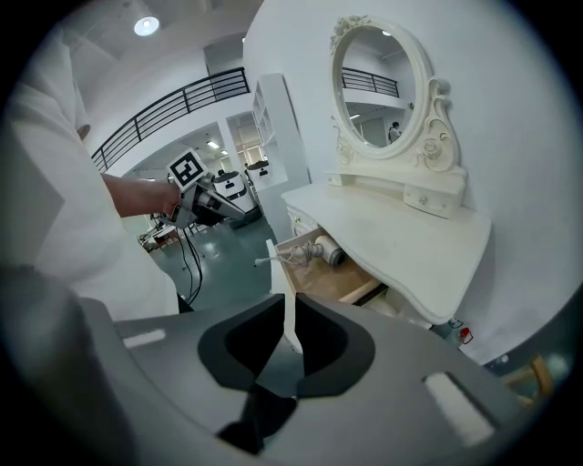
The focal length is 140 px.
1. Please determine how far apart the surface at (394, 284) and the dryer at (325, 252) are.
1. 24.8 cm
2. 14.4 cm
1.
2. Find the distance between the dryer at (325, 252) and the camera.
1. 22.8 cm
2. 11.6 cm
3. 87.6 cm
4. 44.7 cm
4.
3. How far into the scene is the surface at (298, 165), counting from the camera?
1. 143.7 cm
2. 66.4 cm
1.
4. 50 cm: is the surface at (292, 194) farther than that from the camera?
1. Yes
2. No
1.
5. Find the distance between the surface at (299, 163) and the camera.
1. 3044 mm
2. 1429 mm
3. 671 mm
2.
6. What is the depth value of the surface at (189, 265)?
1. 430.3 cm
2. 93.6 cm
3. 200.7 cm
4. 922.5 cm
3.
